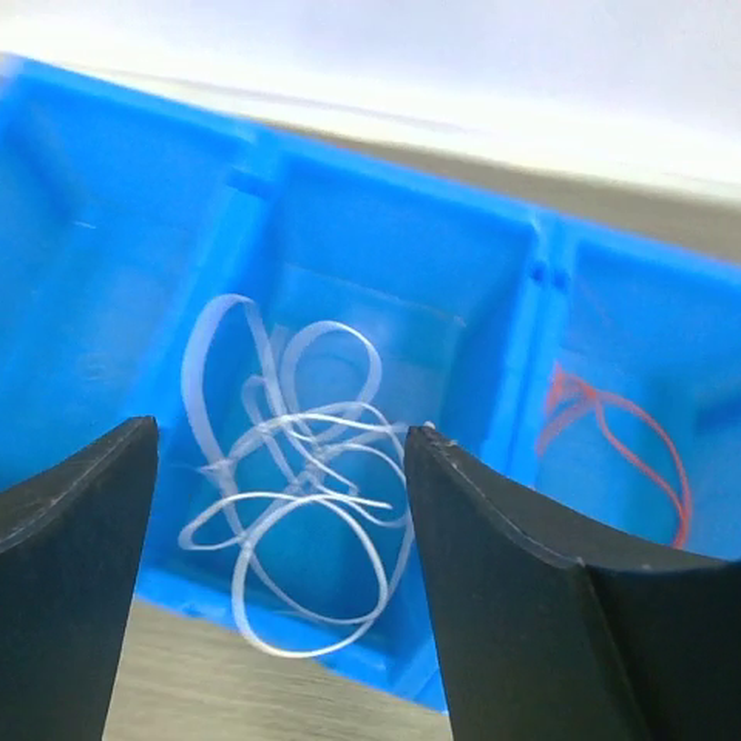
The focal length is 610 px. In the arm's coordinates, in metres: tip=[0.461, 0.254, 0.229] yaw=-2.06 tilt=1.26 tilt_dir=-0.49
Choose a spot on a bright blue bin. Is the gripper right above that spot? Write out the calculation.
Bright blue bin: pixel (28, 309)
Spot straight below the gripper: (278, 540)
Offset right in the picture ≈ -0.163 m
Offset up in the picture ≈ 0.140 m
Picture right, in the arm's axes = (cos(yaw), sin(yaw)) = (cos(-2.06), sin(-2.06)) = (-0.470, -0.883)
Picture up, in the arm's axes = (-sin(yaw), cos(yaw)) = (0.883, -0.470)
Move = offset right · picture right + offset up · picture up = -0.163 · (-0.470, -0.883) + 0.140 · (0.883, -0.470) = (0.200, 0.078) m
Target = tip + move = (0.461, 0.254) + (0.200, 0.078) = (0.661, 0.332) m
Length of the move = √(0.200² + 0.078²) = 0.215 m
Lined up (within 0.02 m)? 0.215 ≥ 0.02, so no
